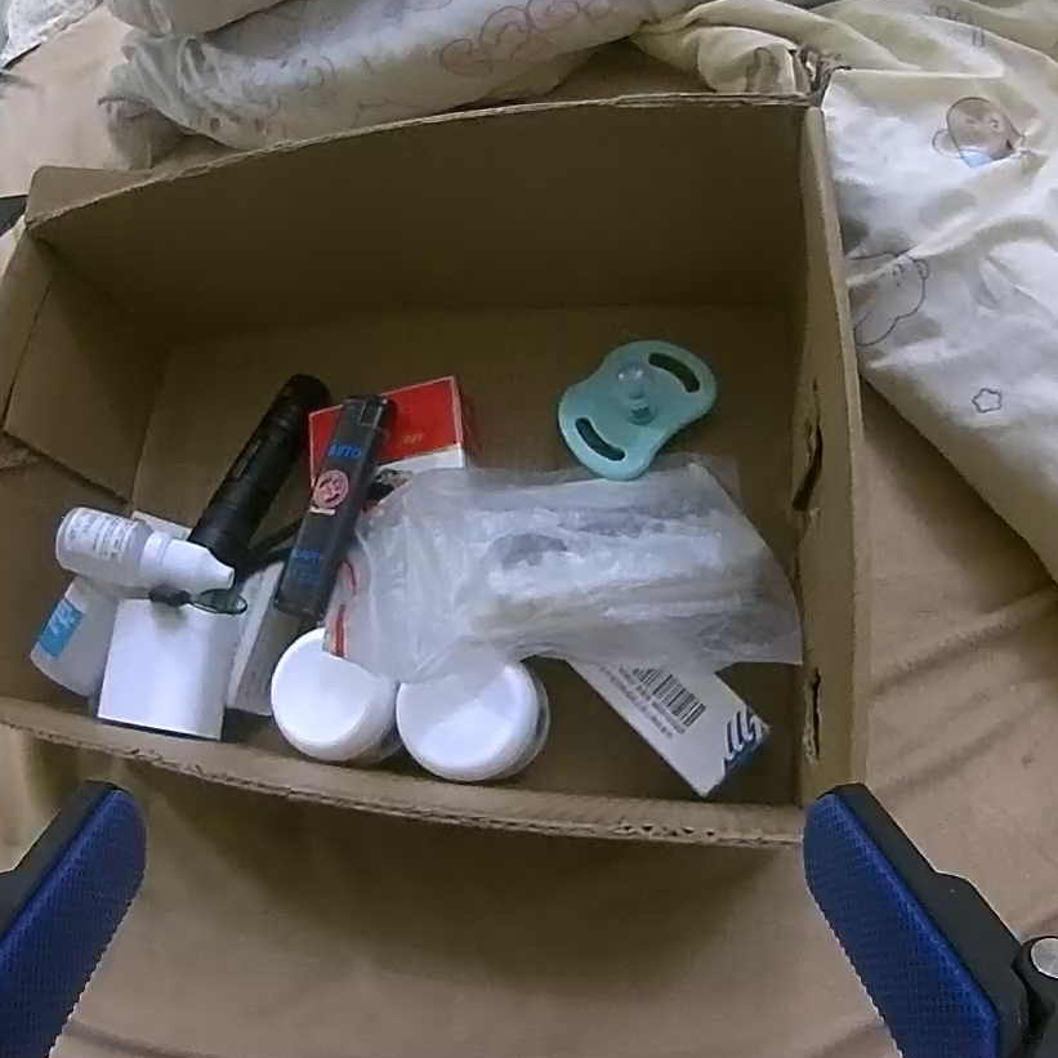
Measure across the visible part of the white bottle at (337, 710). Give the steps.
Real size ≈ 4.1 cm
Opposite edges: (276, 668), (394, 750)
Apparent size = √((394 − 276)² + (750 − 668)²) = 144 px
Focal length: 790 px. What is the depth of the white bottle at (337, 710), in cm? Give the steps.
Depth = focal length × real size ÷ apparent size = 790 × 4.1 ÷ 144 = 22.5 cm
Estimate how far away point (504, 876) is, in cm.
20.7
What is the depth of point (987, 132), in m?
0.259
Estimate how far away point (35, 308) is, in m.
0.255
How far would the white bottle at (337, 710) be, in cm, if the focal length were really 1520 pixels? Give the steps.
Depth = focal length × real size ÷ apparent size = 1520 × 4.1 ÷ 144 = 43.3 cm
